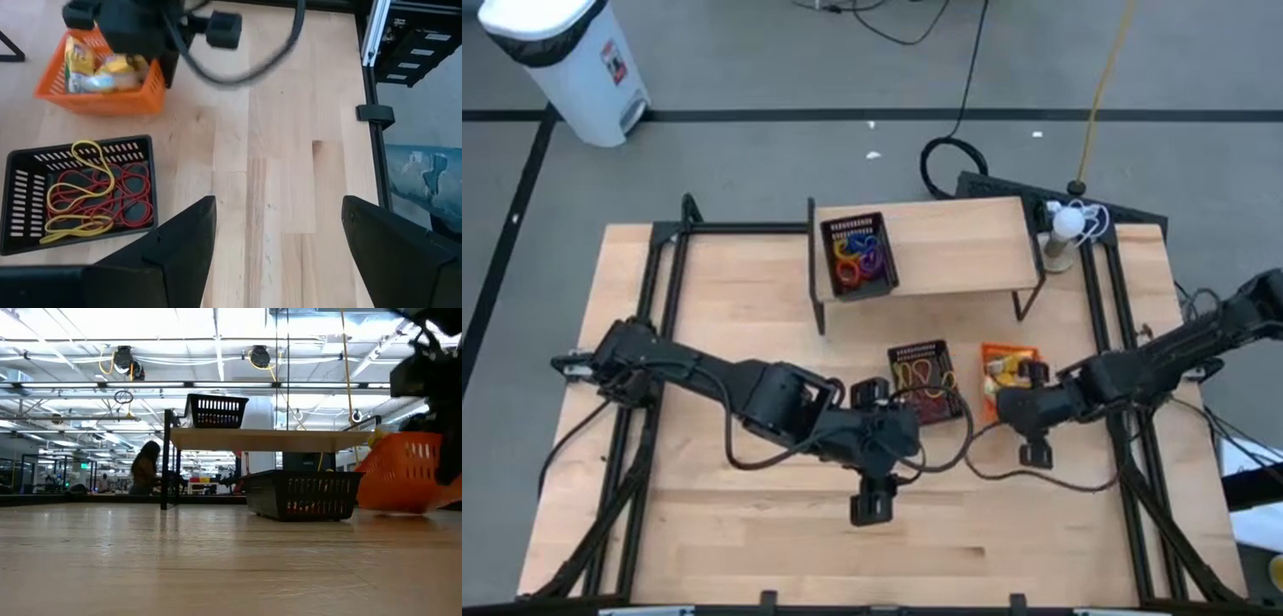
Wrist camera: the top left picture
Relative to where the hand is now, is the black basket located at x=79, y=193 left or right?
left
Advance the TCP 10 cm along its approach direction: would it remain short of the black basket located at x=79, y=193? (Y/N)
Y
